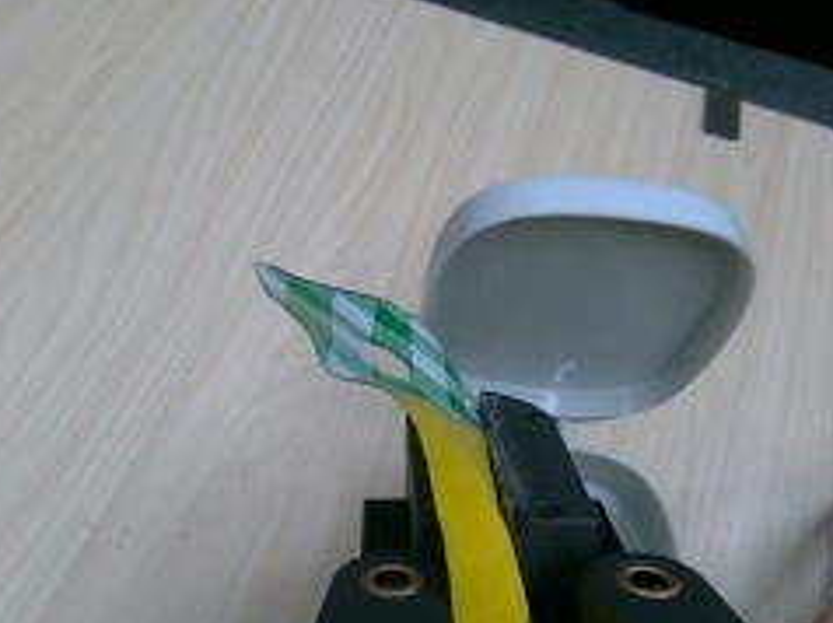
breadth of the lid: 7.4 cm.
